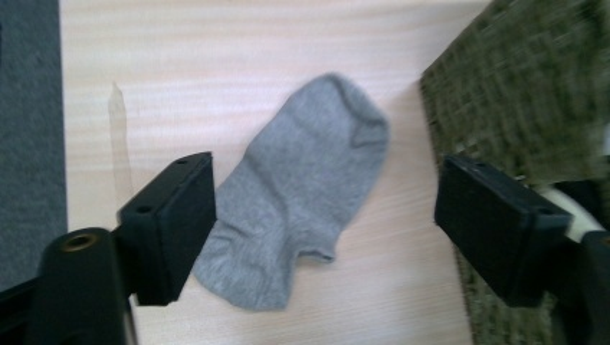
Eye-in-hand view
From the lens, the grey sock at column 302, row 187 is about 200 mm away.
From the lens, the surface at column 190, row 282 is about 185 mm away.
From the lens, the surface at column 534, row 270 is about 72 mm away.
From the lens, the surface at column 252, row 304 is about 185 mm away.
From the lens, the surface at column 518, row 45 is about 138 mm away.
From the lens, the surface at column 488, row 276 is about 82 mm away.
The surface at column 85, row 226 has a depth from the camera of 182 mm.
